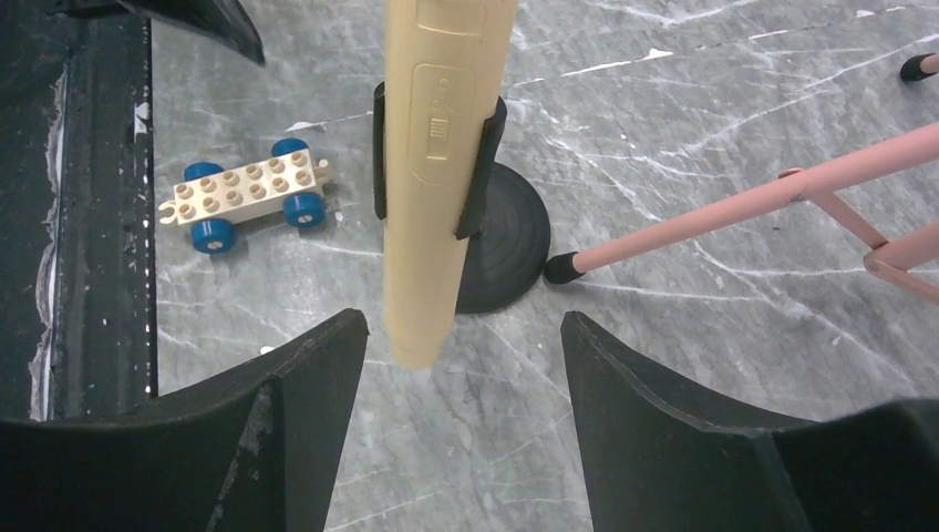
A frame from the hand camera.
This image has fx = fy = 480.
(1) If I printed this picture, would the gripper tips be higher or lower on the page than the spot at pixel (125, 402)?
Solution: higher
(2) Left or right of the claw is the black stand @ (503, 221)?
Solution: right
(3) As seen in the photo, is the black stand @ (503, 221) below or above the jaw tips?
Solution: above
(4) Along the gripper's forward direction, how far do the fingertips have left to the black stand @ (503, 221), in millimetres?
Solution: around 158 mm
